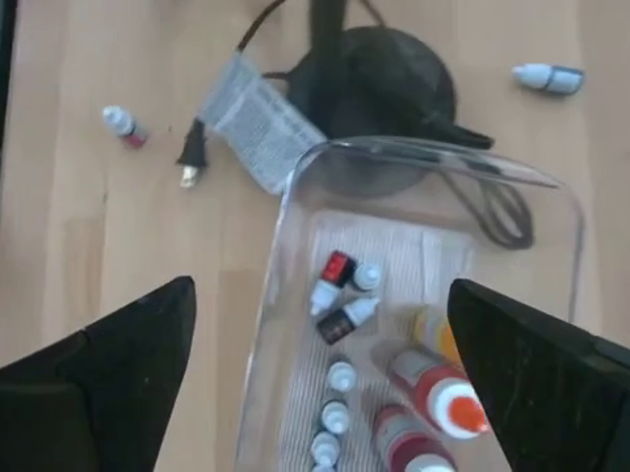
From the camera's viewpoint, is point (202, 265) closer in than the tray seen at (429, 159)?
no
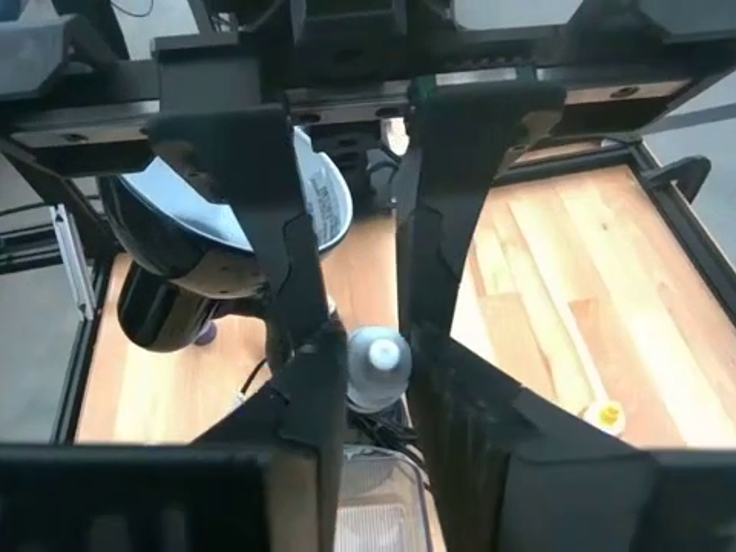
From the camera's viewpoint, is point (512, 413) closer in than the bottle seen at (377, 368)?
yes
